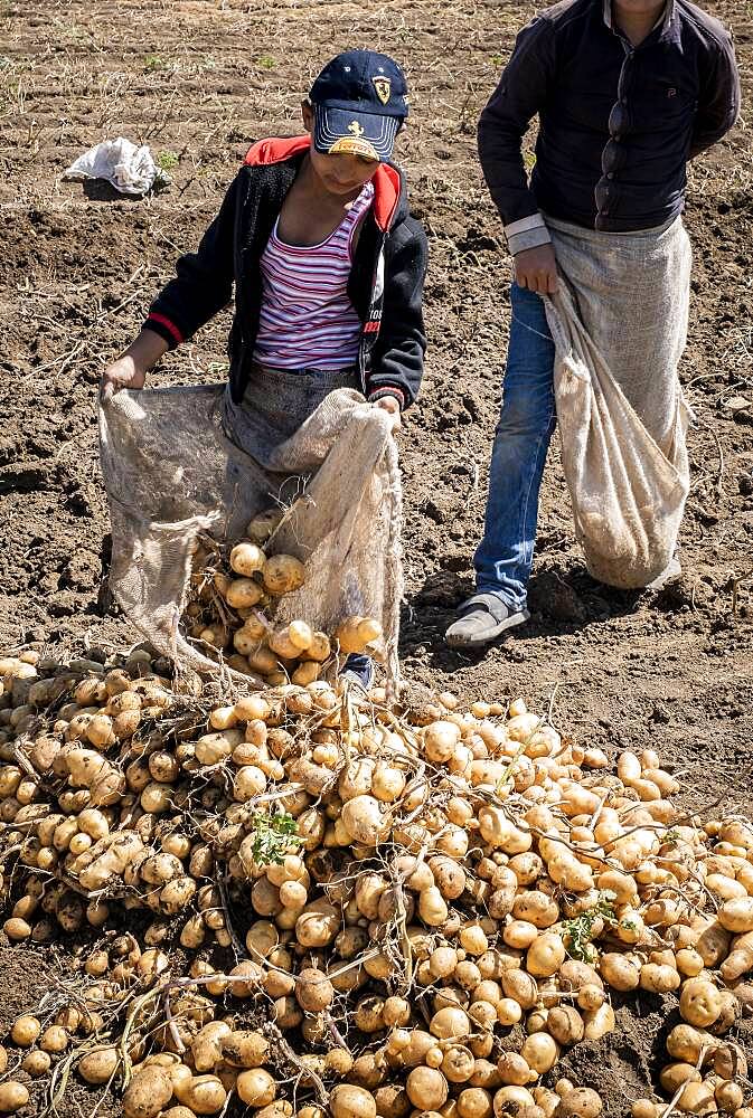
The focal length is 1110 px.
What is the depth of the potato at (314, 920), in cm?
239.3
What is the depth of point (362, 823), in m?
2.398
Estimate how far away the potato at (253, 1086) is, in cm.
224.0
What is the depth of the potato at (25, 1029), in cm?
235.5
